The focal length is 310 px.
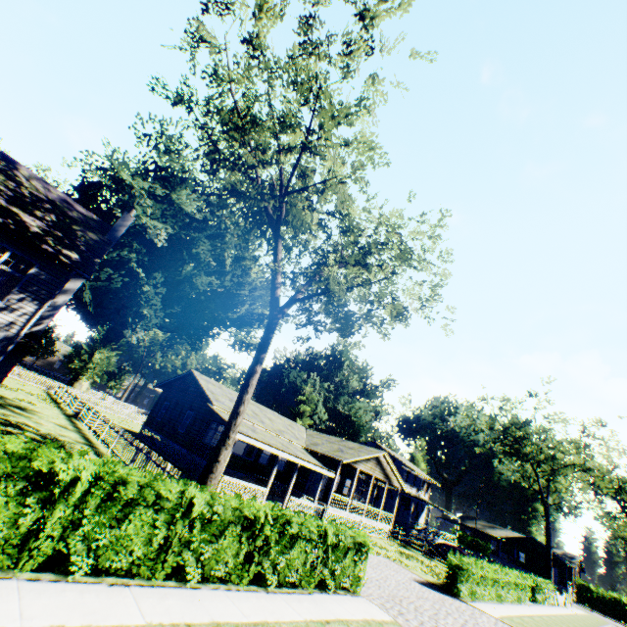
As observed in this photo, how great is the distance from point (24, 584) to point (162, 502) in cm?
217

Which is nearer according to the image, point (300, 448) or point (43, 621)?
point (43, 621)

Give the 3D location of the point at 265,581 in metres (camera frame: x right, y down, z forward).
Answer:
(-1.24, 6.98, 8.16)

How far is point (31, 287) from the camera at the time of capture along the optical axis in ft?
42.3

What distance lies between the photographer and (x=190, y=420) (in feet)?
78.8

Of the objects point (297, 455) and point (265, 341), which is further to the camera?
point (297, 455)

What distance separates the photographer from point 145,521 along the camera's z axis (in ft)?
20.7

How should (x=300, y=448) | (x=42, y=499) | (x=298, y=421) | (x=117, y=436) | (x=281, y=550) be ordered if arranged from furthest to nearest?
(x=298, y=421) > (x=300, y=448) > (x=117, y=436) > (x=281, y=550) > (x=42, y=499)

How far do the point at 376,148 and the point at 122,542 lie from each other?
583 inches

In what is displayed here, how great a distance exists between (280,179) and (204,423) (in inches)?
685

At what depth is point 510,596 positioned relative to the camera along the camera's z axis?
21.4 meters

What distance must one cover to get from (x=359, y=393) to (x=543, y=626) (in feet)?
172

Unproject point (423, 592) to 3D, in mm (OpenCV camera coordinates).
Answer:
(5276, 13343, 15008)

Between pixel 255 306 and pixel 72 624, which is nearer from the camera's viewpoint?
pixel 72 624

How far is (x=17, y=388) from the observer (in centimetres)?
2764

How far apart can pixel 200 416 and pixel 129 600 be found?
744 inches

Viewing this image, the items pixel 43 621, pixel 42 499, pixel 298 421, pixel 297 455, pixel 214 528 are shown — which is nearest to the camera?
pixel 43 621

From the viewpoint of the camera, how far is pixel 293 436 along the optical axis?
28.5 meters

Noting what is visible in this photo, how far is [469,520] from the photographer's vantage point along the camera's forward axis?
70.4 m

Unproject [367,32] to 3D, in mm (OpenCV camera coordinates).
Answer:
(1894, -9778, 10922)

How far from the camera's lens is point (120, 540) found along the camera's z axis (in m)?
5.89

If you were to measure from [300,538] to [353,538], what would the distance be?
8.92 feet

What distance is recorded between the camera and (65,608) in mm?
4684
